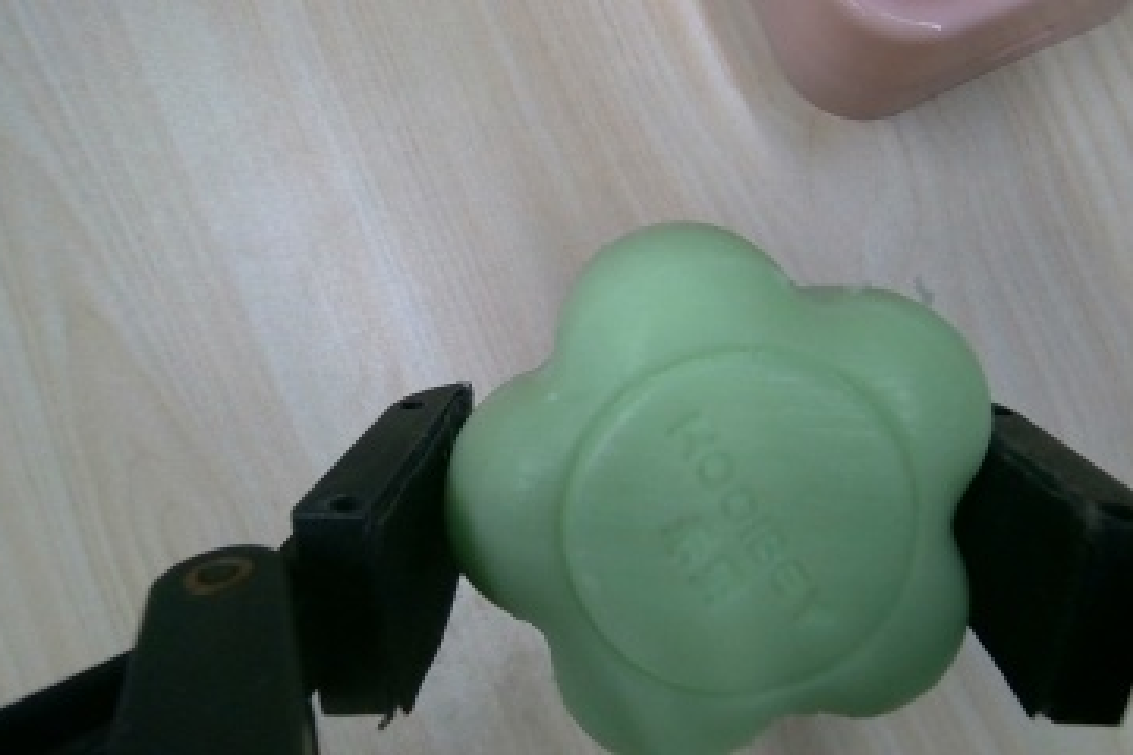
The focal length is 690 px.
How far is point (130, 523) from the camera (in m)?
0.160
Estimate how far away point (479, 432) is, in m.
0.076
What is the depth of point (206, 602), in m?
0.060
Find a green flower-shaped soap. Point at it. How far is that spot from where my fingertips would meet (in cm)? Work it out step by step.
Where the fingertips would meet: at (679, 416), depth ≈ 11.2 cm
Green flower-shaped soap: at (712, 476), depth ≈ 6.9 cm
Forward = object depth - fingertip depth = 6.9 - 11.2 = -4.3 cm
Right of the fingertips ≈ 0.0 cm
Down from the fingertips ≈ 0.4 cm
Straight-line distance = √(forward² + right² + down²) = √((-4.3)² + 0.0² + 0.4²) = 4.3 cm
